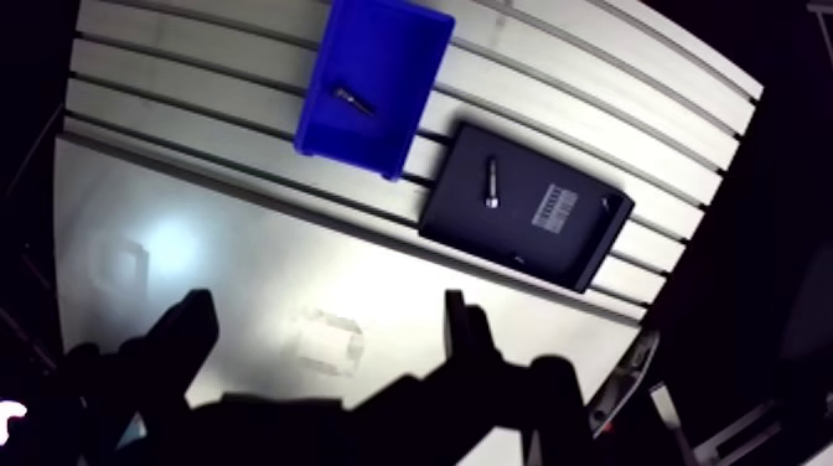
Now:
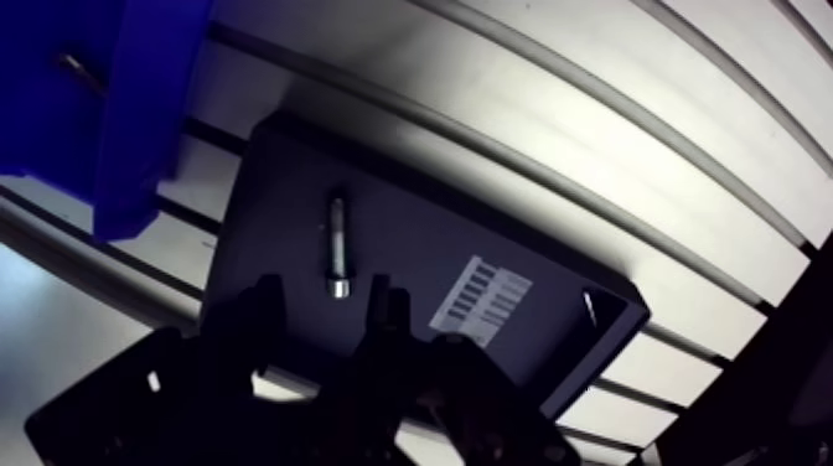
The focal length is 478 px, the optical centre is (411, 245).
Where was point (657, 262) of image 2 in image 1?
[637, 183]
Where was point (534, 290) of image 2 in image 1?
[579, 199]
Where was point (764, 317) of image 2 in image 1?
[702, 213]
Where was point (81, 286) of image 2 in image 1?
[324, 225]
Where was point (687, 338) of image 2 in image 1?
[661, 228]
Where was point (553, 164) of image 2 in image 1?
[582, 139]
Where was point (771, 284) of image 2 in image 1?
[703, 192]
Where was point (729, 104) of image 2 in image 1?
[660, 103]
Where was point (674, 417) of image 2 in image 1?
[665, 280]
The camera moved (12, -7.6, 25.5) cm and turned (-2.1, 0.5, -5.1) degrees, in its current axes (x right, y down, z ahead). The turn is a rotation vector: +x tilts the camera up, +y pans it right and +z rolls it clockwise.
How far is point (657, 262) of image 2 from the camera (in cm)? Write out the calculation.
Match in image 1: (637, 183)
Lens distortion: too large to triangulate
Depth ≈ 24.0 cm
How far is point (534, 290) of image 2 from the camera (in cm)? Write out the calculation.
Match in image 1: (579, 199)
Lens distortion: too large to triangulate
Depth ≈ 24.4 cm
